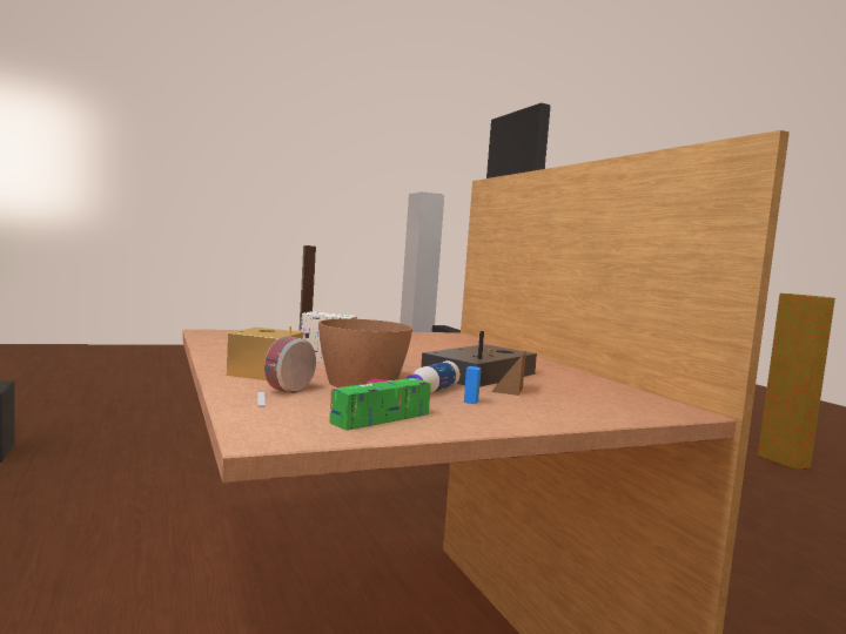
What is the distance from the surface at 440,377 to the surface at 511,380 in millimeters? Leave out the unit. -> 131
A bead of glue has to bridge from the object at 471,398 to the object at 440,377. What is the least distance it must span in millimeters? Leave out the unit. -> 49
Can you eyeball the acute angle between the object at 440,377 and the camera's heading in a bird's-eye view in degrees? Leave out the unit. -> 29
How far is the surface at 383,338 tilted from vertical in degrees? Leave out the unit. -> 6
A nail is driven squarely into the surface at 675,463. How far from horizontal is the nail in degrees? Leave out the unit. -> 0
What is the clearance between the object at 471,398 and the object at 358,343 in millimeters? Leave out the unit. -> 113
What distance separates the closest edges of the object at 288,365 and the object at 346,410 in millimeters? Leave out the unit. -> 147
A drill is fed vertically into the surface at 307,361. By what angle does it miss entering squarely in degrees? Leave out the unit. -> 90
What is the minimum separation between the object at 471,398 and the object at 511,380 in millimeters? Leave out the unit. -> 85
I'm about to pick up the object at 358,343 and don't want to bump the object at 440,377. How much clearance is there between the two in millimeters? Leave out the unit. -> 27
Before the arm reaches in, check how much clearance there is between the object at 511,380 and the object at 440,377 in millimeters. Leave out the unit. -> 60
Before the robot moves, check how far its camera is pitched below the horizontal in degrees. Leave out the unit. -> 6
